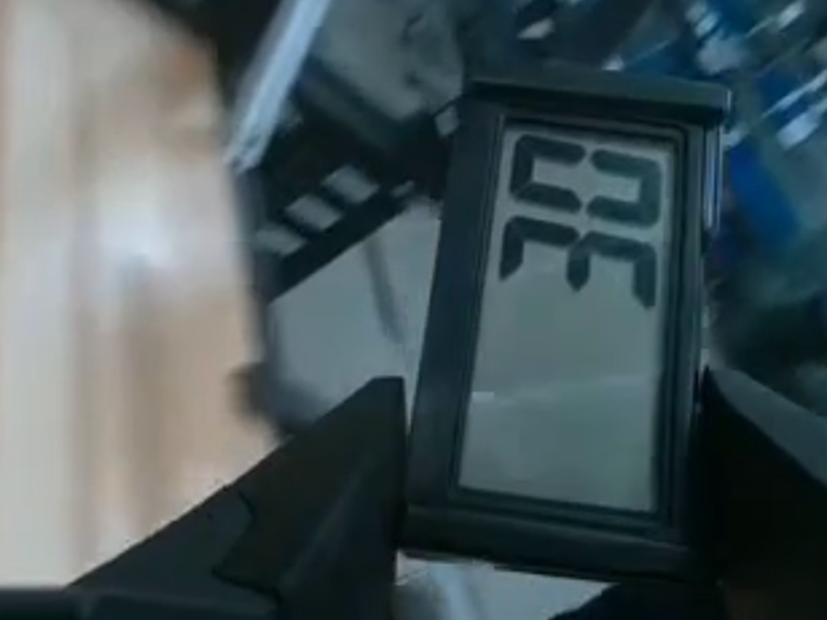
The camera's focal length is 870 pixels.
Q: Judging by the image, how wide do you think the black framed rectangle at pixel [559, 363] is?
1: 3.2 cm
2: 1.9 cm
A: 1
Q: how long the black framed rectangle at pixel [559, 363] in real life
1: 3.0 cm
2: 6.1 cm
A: 2
